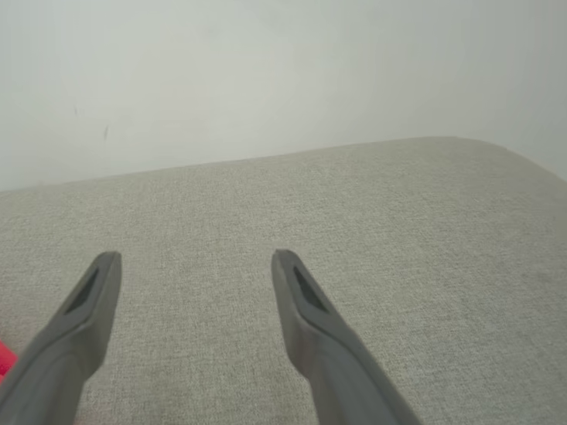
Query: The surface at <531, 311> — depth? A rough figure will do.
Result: 23 centimeters
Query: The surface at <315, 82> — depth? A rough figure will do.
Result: 52 centimeters
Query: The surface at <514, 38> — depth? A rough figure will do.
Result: 55 centimeters
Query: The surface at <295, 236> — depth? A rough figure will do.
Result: 27 centimeters
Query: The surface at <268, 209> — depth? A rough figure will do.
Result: 30 centimeters
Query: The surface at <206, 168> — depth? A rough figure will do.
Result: 38 centimeters
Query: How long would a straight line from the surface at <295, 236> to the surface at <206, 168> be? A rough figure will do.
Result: 16 centimeters
